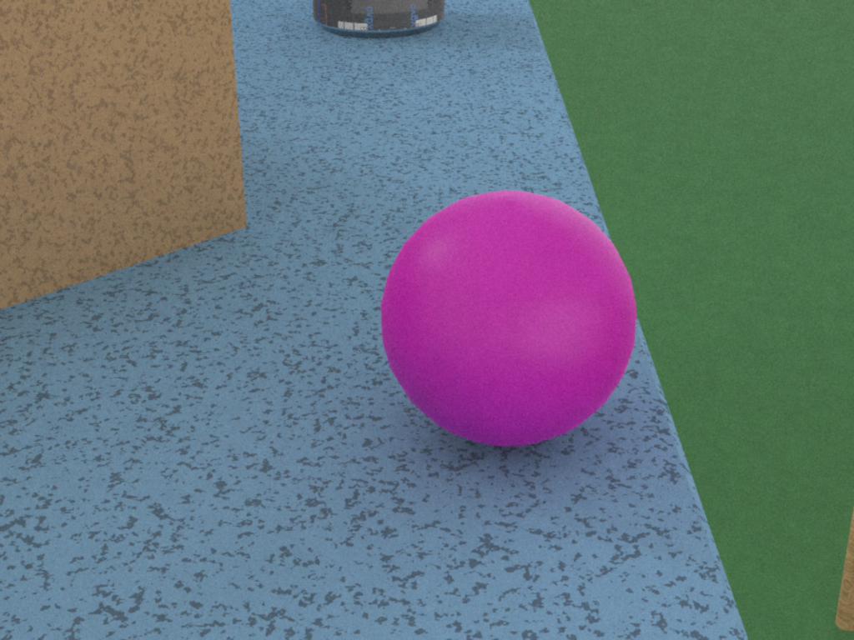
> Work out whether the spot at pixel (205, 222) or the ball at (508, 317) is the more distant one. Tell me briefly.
The spot at pixel (205, 222) is more distant.
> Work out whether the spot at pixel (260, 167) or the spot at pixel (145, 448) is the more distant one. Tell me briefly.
The spot at pixel (260, 167) is more distant.
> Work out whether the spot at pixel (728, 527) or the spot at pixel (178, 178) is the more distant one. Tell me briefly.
The spot at pixel (728, 527) is more distant.
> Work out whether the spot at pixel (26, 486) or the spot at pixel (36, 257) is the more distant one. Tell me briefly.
The spot at pixel (36, 257) is more distant.
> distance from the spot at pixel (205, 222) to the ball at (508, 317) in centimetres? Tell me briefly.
It comes to 16.9 cm.
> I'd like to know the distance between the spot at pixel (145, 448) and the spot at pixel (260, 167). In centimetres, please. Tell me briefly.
The distance is about 19.1 cm.
